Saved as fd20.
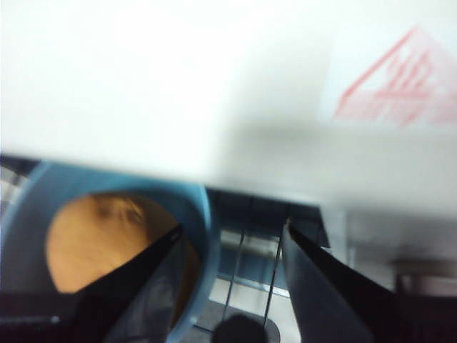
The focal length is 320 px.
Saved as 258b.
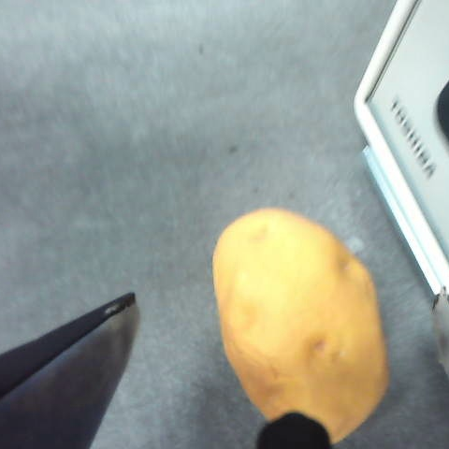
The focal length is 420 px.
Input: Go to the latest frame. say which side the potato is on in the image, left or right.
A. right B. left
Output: A. right
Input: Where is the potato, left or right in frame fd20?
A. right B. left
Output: B. left
